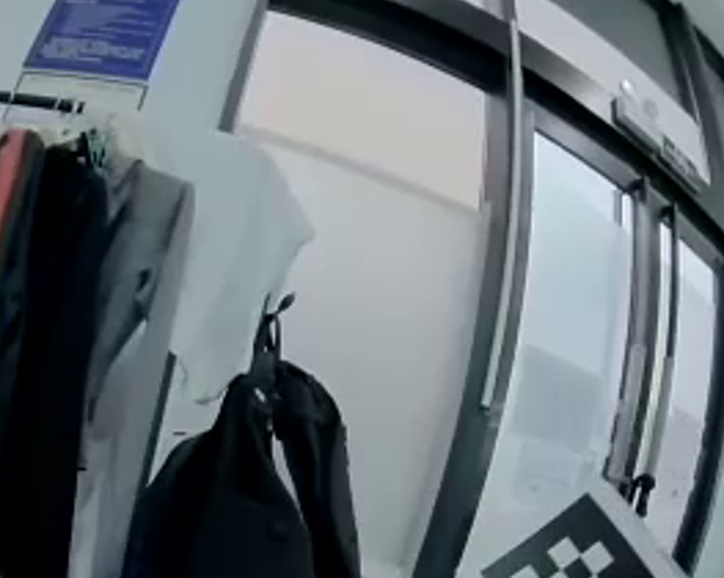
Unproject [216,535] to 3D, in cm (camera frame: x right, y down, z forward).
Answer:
(-15.5, 28.1, 40.2)

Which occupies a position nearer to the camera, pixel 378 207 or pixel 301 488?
pixel 301 488

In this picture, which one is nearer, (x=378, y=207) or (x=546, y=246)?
(x=378, y=207)

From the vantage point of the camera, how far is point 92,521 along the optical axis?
1.266 feet

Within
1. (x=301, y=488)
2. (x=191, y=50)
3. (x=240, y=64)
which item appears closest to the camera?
(x=301, y=488)

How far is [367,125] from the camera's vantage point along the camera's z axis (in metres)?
1.474

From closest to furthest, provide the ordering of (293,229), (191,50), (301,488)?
(301,488) → (293,229) → (191,50)

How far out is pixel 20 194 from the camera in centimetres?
40.0

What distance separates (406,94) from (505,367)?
0.976 meters

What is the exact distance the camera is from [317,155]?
136.7cm

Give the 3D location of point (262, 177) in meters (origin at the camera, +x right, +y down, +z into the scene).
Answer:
(-0.160, -0.198, 0.739)

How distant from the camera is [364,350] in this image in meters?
1.261

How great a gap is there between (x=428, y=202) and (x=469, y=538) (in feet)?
3.580

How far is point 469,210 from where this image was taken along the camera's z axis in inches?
60.61

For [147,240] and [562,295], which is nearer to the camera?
[147,240]

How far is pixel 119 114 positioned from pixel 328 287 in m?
0.743

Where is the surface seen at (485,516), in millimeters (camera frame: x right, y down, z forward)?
(458, 708, 1309)

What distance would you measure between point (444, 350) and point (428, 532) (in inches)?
22.14

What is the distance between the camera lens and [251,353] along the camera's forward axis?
570 mm

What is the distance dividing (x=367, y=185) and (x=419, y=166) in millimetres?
219

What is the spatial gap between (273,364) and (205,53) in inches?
37.95

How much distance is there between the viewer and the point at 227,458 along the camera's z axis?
463 millimetres

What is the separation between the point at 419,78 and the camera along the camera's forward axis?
1.633 meters
